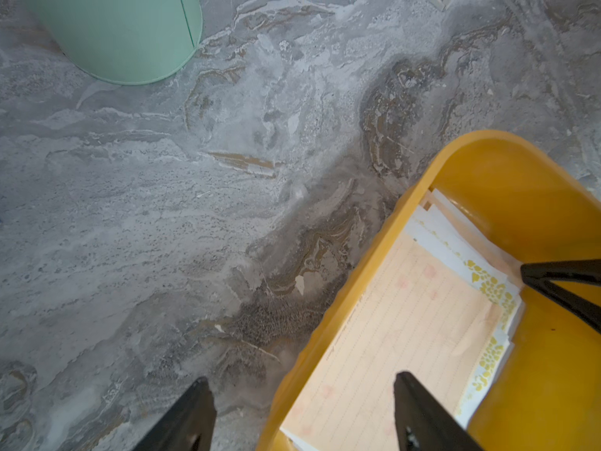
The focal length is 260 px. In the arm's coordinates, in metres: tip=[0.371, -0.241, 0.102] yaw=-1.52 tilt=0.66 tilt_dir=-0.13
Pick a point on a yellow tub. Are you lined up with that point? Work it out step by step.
Yellow tub: pixel (559, 408)
Where the gripper would land, going straight down: (287, 339)
Error right in the picture ≈ 0.171 m
Error up in the picture ≈ -0.039 m
Picture right, in the arm's axes = (cos(yaw), sin(yaw)) = (cos(-1.52), sin(-1.52)) = (0.051, -0.999)
Picture up, in the arm's axes = (-sin(yaw), cos(yaw)) = (0.999, 0.051)
Move = error right × picture right + error up × picture up = 0.171 × (0.051, -0.999) + (-0.039) × (0.999, 0.051) = (-0.030, -0.173) m
Goal = tip + move = (0.371, -0.241) + (-0.030, -0.173) = (0.341, -0.414) m
Length of the move = √((-0.030)² + (-0.173)²) = 0.176 m
Lined up (within 0.02 m)? 0.176 ≥ 0.02, so no
